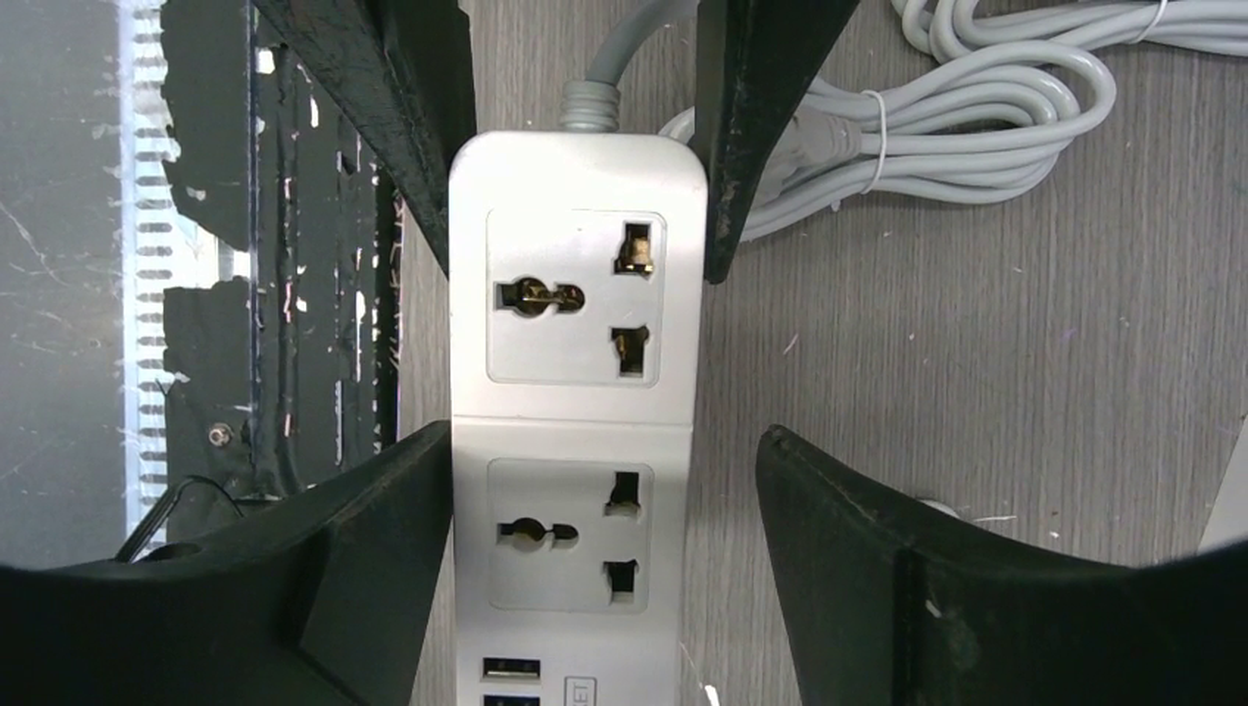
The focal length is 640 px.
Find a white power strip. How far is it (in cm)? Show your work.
Location: (579, 206)
Edges: (452, 419), (692, 419)
Span in the image = 692 - 452 = 240 px
Physical span ≈ 4.7 cm
Distance = focal length * physical span / span in the image = 640 * 4.7 / 240 = 12.5 cm
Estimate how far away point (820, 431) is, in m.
0.274
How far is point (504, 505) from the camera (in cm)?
12.9
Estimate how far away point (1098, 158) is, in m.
0.259
